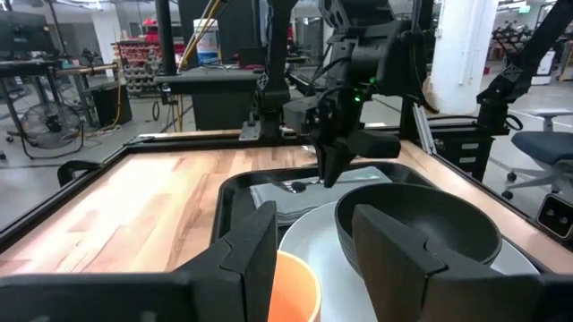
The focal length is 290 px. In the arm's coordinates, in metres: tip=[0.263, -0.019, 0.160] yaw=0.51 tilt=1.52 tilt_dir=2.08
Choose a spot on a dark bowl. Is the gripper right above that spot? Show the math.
Dark bowl: at (428, 209)
Going straight down, the gripper lands: below the picture
Error right in the picture: about 0.151 m
Error up in the picture: about 0.201 m
Picture right, in the arm's axes = (cos(yaw), sin(yaw)) = (cos(0.51), sin(0.51)) = (0.873, 0.488)
Picture up, in the arm's axes = (-sin(yaw), cos(yaw)) = (-0.488, 0.873)
Move = error right * picture right + error up * picture up = 0.151 * (0.873, 0.488) + 0.201 * (-0.488, 0.873) = (0.034, 0.249) m
New position = tip + move = (0.263, -0.019) + (0.034, 0.249) = (0.297, 0.230) m
Distance to move = sqrt(0.034^2 + 0.249^2) = 0.251 m
Lined up (within 0.02 m)? 0.251 >= 0.02, so no
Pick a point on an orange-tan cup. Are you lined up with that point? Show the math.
Orange-tan cup: at (297, 296)
Going straight down, the gripper lands: below the picture
Error right in the picture: about -0.008 m
Error up in the picture: about 0.068 m
Picture right, in the arm's axes = (cos(yaw), sin(yaw)) = (cos(0.51), sin(0.51)) = (0.873, 0.488)
Picture up, in the arm's axes = (-sin(yaw), cos(yaw)) = (-0.488, 0.873)
Move = error right * picture right + error up * picture up = -0.008 * (0.873, 0.488) + 0.068 * (-0.488, 0.873) = (-0.040, 0.055) m
New position = tip + move = (0.263, -0.019) + (-0.040, 0.055) = (0.223, 0.036) m
Distance to move = sqrt((-0.040)^2 + 0.055^2) = 0.068 m
Lined up (within 0.02 m)? 0.068 >= 0.02, so no
